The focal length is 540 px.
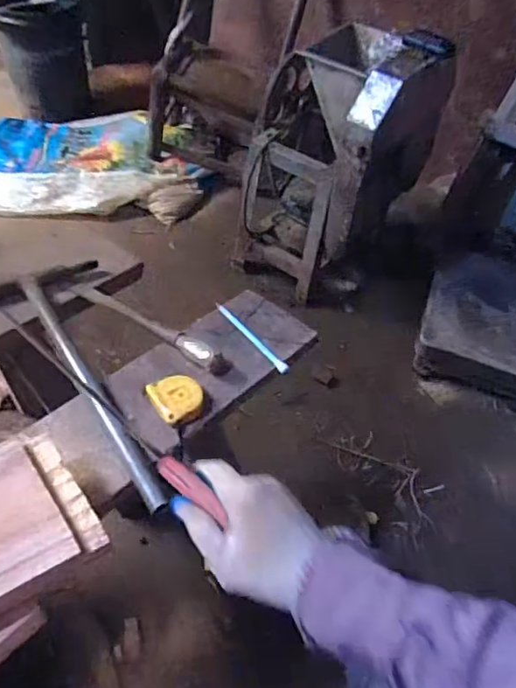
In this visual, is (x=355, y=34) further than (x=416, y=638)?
Yes

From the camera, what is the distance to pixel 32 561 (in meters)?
0.433

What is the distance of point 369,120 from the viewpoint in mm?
1072

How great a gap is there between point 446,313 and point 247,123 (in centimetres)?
98.4

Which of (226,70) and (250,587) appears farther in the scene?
(226,70)

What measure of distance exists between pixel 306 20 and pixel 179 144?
56.8 cm

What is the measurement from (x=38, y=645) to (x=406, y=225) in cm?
143.6

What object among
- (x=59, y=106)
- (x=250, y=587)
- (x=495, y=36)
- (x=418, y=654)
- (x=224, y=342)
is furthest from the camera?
(x=59, y=106)

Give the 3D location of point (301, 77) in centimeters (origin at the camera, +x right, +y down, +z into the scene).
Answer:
(10.3, -63.3, 127.5)

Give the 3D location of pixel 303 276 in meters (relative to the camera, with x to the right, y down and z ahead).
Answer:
(0.121, -0.178, 1.420)

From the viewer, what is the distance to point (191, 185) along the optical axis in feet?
5.645

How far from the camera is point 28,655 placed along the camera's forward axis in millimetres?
828

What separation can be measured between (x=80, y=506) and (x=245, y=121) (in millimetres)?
1630

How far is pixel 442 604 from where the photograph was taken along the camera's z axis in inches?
14.06

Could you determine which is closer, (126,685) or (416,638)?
(416,638)

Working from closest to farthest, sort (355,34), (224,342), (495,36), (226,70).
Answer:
(224,342), (355,34), (495,36), (226,70)

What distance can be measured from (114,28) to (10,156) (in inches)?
25.50

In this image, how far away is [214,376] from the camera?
0.670 meters

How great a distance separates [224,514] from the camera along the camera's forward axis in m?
0.427

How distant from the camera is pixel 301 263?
1388mm

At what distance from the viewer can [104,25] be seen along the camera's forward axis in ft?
6.460

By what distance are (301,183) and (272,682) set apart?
1.144m
